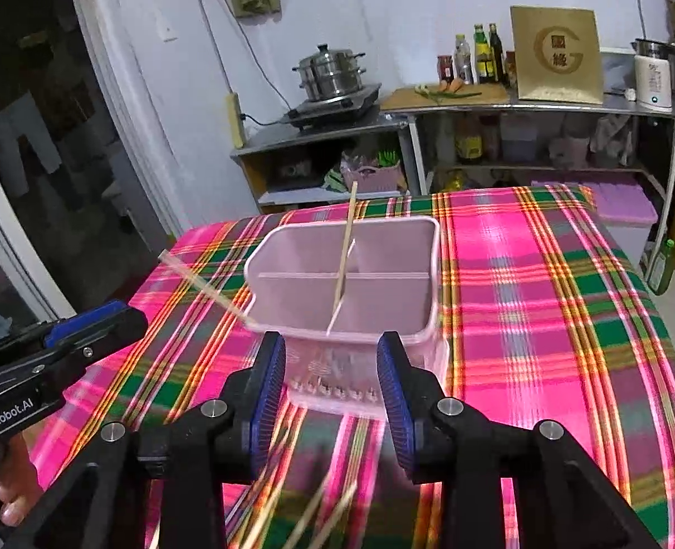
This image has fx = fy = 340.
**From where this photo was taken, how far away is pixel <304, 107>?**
1196 millimetres.

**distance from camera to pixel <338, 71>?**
1136 millimetres.

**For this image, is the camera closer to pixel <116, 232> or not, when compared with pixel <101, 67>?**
No.

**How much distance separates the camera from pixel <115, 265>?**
2363 millimetres.

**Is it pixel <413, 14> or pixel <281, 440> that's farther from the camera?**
Pixel <413, 14>.

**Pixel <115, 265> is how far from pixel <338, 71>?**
2298 millimetres.

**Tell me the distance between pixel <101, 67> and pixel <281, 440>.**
1346 millimetres.

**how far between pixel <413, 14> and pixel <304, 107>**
649 millimetres.

